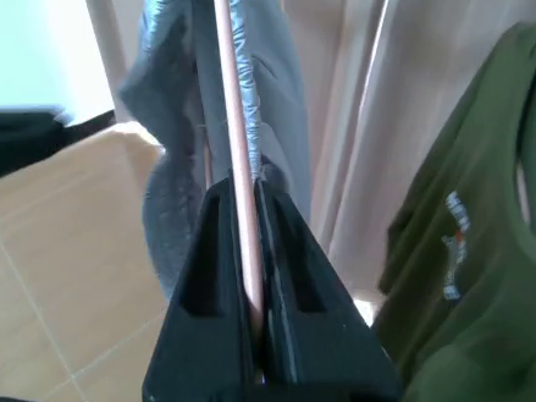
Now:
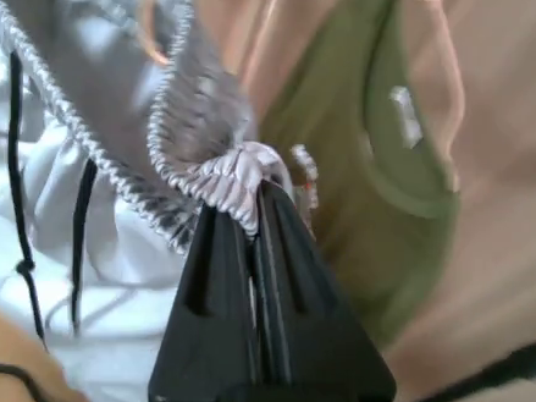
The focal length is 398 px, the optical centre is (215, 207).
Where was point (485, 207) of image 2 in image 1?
out of view
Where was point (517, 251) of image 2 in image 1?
out of view
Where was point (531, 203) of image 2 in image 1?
out of view
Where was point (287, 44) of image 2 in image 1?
[403, 82]
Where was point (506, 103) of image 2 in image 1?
out of view
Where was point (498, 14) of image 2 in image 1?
out of view
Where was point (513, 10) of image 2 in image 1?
out of view
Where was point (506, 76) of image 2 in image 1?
out of view
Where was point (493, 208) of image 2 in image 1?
out of view
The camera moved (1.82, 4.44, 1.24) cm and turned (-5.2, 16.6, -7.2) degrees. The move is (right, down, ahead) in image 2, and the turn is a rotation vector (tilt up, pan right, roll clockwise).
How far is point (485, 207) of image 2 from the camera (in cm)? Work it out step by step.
In image 1: out of view, so can't triangulate
Estimated depth ≈ 69.4 cm
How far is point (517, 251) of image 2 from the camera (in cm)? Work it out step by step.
In image 1: out of view, so can't triangulate
Estimated depth ≈ 69.4 cm
